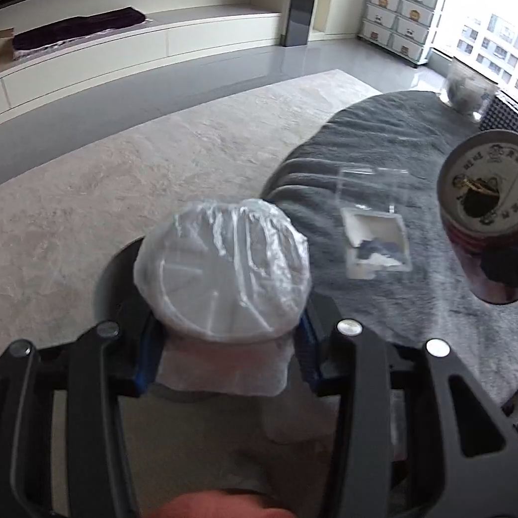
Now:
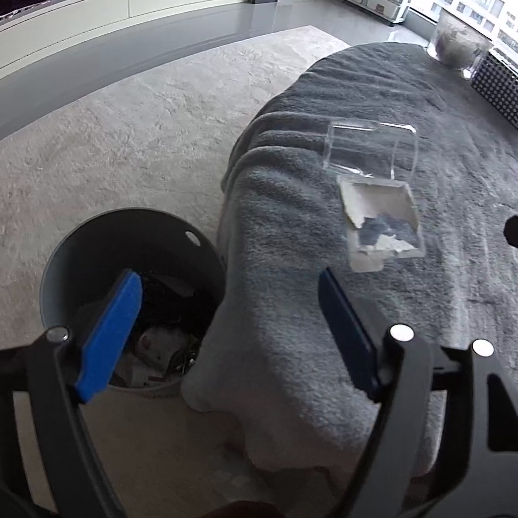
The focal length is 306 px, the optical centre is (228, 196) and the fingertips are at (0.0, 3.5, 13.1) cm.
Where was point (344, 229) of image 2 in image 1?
[345, 248]
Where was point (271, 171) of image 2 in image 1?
[293, 204]
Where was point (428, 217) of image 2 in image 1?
[419, 243]
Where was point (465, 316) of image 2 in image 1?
[446, 322]
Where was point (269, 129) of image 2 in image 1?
[293, 172]
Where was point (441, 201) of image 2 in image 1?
[433, 231]
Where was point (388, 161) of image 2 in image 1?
[388, 198]
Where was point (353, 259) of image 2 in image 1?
[349, 269]
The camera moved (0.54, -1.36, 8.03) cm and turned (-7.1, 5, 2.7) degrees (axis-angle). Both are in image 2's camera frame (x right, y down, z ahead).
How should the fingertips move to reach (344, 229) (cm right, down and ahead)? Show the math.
In image 1: (345, 248)
Lens distortion: too large to triangulate
Estimated depth ≈ 23.4 cm
Right of the camera ≈ 9.3 cm
Down from the camera ≈ 2.7 cm
From the fingertips = (right, down, depth) - fingertips = (9.3, 2.7, 23.4) - (0.0, 3.5, 13.1) = (9.3, -0.8, 10.3) cm
Would closing now pinch that exact spot? no
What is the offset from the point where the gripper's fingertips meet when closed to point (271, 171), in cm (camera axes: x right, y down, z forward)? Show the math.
In image 1: (293, 204)
Lens distortion: small
Corrected for the turn = (293, 204) rotated by (7.1, -5, -2.7) degrees = (265, 164)
Parallax in y = 164 - 171 = -7 px, too small to triangulate
Estimated depth ≈ 26.3 cm
Right of the camera = (x - centre x) × depth / focal length = (271 - 228) × 26.3 / 306 = 3.7 cm
Down from the camera = (y - centre y) × depth / focal length = (171 - 196) × 26.3 / 306 = -2.1 cm
From the fingertips = (right, down, depth) - fingertips = (3.7, -2.1, 26.3) - (0.0, 3.5, 13.1) = (3.7, -5.6, 13.2) cm
Would closing now pinch that exact spot? no
